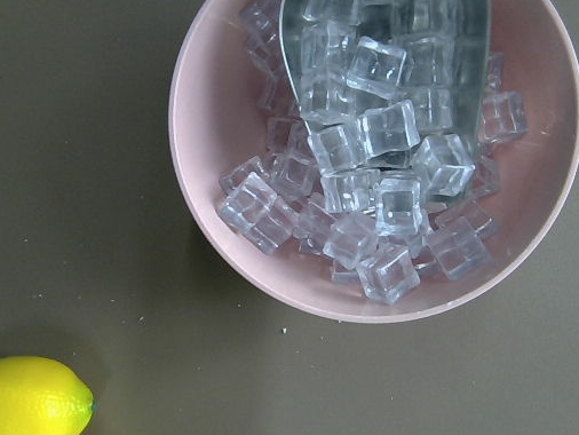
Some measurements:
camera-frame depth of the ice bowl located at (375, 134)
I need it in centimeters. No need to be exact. 26 cm
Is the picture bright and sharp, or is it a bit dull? It is reasonably clear but slightly soft and grainy, with muted lighting.
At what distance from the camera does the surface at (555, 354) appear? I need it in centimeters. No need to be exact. 35 cm
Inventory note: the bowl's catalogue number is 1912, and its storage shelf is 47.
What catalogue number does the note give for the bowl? 1912
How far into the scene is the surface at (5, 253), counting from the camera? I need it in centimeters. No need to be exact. 37 cm
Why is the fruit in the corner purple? The fruit in the corner is actually yellow, not purple.
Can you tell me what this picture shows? A pink bowl of clear ice-like cubes with a metal scoop resting in it sits on a grey-brown surface, with a yellow lemon-like fruit at the lower left.
